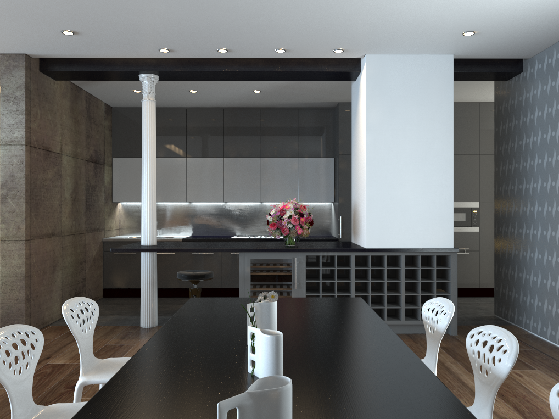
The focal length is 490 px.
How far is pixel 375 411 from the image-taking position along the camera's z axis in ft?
4.86

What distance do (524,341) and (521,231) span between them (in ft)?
4.07

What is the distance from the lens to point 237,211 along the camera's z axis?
8211mm

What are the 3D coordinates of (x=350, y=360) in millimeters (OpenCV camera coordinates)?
(290, 616, 1986)

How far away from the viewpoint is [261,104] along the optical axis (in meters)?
7.60

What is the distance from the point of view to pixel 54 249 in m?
5.80

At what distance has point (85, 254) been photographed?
6746 mm

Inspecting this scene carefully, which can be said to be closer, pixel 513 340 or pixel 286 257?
pixel 513 340

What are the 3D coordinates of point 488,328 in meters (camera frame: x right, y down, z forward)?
(0.93, 0.53, 2.17)

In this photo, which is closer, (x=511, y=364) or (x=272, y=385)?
(x=272, y=385)

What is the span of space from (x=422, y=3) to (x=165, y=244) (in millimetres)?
3719

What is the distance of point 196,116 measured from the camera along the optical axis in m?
7.84

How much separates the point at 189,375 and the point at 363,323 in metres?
1.14

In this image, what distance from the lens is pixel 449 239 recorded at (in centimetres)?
518

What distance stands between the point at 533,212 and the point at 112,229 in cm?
604

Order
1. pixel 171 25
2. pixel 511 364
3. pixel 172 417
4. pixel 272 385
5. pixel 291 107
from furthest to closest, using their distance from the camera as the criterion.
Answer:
pixel 291 107, pixel 171 25, pixel 511 364, pixel 172 417, pixel 272 385

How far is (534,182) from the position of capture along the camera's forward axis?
5.23 m

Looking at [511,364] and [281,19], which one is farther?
[281,19]

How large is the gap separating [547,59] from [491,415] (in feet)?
13.9

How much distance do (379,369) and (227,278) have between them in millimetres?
5694

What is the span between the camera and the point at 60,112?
5.97m

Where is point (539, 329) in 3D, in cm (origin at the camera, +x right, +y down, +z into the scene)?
(274, 127, 512)

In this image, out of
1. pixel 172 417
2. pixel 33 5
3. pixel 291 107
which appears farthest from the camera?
pixel 291 107
